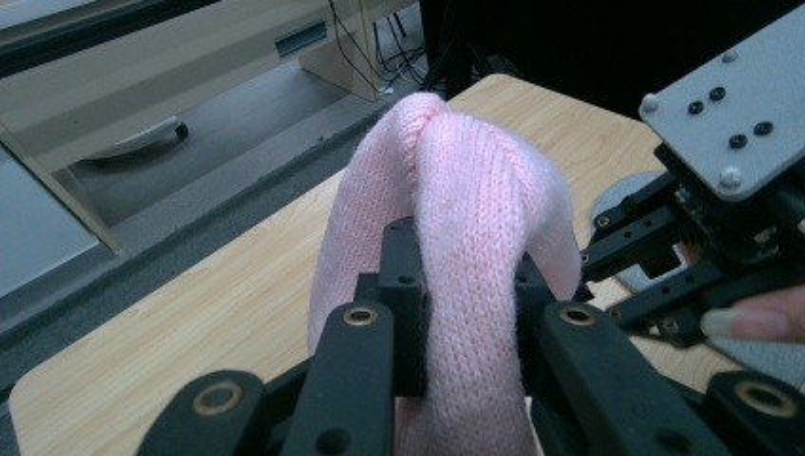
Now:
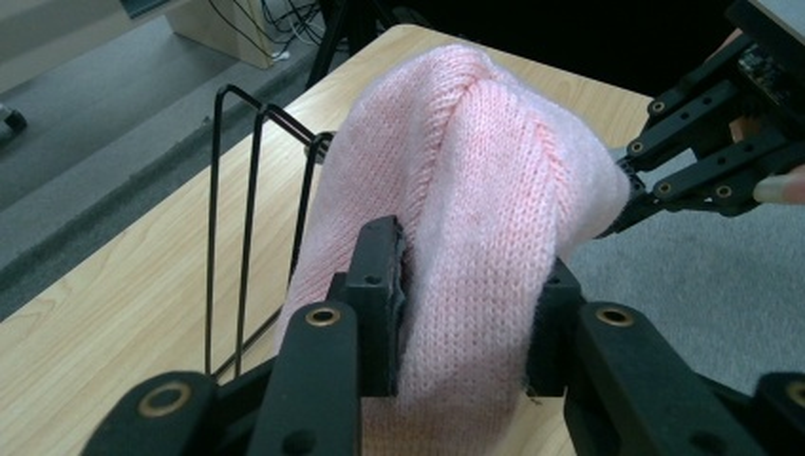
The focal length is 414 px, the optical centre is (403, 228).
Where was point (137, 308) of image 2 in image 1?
[312, 239]
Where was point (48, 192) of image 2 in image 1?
[199, 185]
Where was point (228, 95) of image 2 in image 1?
[340, 121]
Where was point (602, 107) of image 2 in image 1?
[645, 143]
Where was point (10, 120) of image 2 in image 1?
[178, 129]
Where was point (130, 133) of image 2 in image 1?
[261, 145]
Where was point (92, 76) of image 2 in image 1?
[236, 99]
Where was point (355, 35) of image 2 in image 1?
[453, 77]
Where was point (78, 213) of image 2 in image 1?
[219, 203]
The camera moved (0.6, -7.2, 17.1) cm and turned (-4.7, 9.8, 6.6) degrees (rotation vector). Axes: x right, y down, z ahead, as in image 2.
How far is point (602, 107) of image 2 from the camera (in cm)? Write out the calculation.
In image 1: (645, 143)
Lens distortion: small
Without the rotation = (645, 143) rotated by (4.7, -9.8, -6.6) degrees = (550, 93)
Disparity in x = 550 − 602 = -52 px
Pixels from centre = 550 − 403 = 147 px
Depth = (focal length × move right − pixels from centre × move ahead) / disparity = (414 × 0.6 − 147 × 17.1) / (-52) = (248.4 − 2513.7) / (-52) = -2265.3 / (-52) = 43.6 cm
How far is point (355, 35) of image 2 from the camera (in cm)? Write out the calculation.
In image 1: (453, 77)
Lens distortion: small
Without the rotation = (453, 77) rotated by (4.7, -9.8, -6.6) degrees = (362, 37)
Disparity in x = 362 − 355 = 7 px, too small to triangulate
Estimated depth ≈ 140.0 cm
